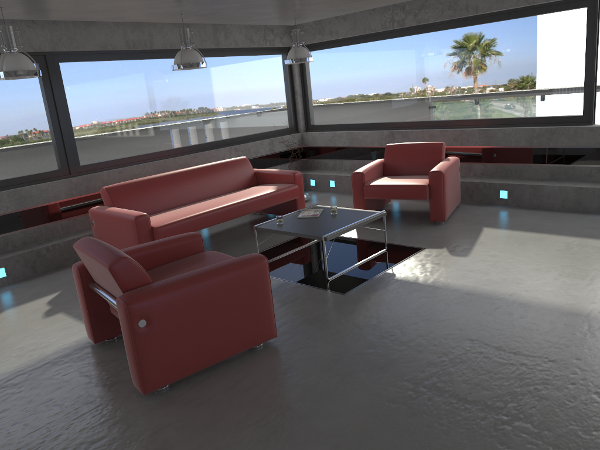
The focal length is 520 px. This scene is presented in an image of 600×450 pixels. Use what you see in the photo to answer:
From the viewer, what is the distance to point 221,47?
790 centimetres

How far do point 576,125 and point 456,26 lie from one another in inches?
83.0

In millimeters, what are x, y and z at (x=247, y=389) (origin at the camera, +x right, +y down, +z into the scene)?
(-325, 1021, 3215)

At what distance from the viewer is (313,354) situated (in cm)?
356

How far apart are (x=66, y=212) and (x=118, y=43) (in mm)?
2274

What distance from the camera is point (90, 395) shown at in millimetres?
3329

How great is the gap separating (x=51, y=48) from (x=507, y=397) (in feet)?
19.6

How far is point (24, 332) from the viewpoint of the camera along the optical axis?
4.40 metres

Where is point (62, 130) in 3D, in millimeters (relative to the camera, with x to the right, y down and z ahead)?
(-2895, -1149, 6347)

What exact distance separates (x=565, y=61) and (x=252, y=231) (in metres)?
4.48

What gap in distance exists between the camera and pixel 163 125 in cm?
745

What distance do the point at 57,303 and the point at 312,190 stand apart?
500 cm

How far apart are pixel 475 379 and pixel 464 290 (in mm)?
1356

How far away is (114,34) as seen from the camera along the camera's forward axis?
261 inches

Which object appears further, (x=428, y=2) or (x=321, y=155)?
(x=321, y=155)

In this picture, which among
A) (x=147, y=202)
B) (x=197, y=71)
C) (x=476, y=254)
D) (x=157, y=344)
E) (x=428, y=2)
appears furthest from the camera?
(x=197, y=71)

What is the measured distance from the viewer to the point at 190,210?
599 cm

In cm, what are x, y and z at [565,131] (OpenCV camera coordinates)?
(331, -117, 648)

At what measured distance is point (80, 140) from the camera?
6.59 meters

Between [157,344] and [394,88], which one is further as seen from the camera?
[394,88]

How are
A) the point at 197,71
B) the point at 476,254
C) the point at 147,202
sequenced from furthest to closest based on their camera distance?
1. the point at 197,71
2. the point at 147,202
3. the point at 476,254

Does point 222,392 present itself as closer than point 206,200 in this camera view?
Yes

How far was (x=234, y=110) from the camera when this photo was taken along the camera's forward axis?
330 inches
